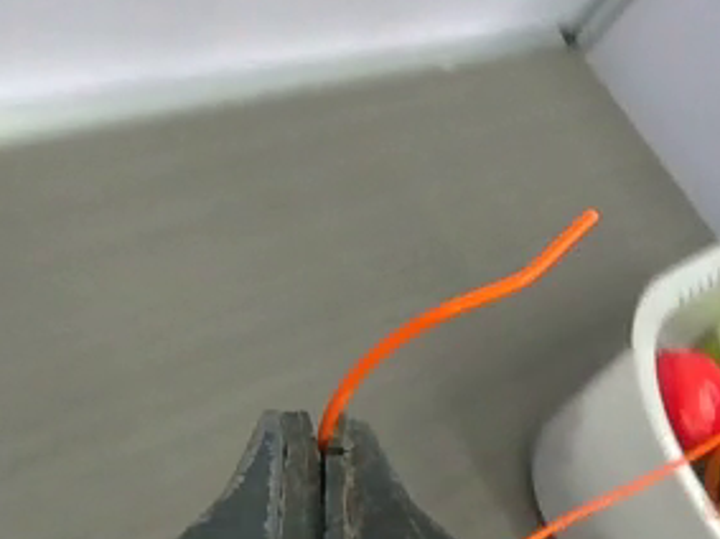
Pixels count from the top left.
which is nearer, the spot at (x=510, y=273) or the spot at (x=34, y=227) -> The spot at (x=34, y=227).
From the camera's point of view, is the spot at (x=609, y=298) or the spot at (x=138, y=270) farther away? -> The spot at (x=609, y=298).
What's nearer the camera in this picture, the spot at (x=456, y=113) or the spot at (x=362, y=502)? -> The spot at (x=362, y=502).
What's the range from the camera to the spot at (x=685, y=247) in cm? -> Approx. 87.8 centimetres.
